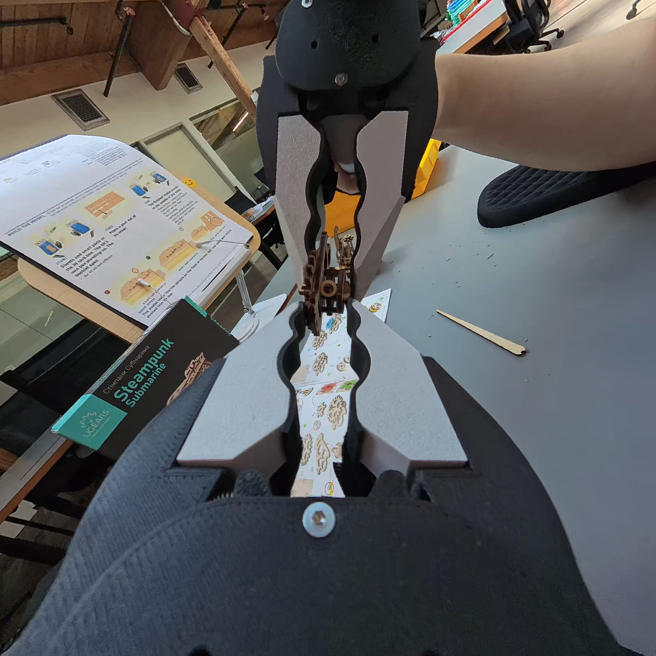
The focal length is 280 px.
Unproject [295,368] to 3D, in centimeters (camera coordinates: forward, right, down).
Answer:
(11.1, -1.3, 1.6)

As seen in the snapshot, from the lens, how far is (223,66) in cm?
386.6

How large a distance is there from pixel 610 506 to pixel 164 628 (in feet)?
0.674

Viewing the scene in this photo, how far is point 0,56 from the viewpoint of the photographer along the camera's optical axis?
2919mm

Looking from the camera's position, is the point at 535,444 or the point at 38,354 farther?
the point at 38,354

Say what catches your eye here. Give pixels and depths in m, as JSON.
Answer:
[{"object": "grey worktop", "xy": [533, 285], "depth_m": 0.263}, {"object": "wooden stick", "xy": [483, 334], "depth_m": 0.255}, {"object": "little wooden assembly", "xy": [325, 285], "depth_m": 0.143}, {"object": "open instruction sheet", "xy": [327, 390], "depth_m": 0.319}]

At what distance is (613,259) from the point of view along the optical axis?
233mm

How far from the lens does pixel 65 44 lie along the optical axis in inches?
131.27

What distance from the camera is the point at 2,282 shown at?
3084 mm

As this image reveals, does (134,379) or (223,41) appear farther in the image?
(223,41)

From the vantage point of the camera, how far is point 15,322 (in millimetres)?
3066

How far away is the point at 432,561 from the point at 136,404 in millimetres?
353

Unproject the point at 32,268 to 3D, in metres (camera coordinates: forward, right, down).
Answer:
(0.389, -0.417, -0.085)

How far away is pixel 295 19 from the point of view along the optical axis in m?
0.140

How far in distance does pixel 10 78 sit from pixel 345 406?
5.371 meters

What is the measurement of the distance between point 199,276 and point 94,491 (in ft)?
6.379

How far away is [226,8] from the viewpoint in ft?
14.726

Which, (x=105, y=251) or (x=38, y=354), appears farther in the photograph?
(x=38, y=354)
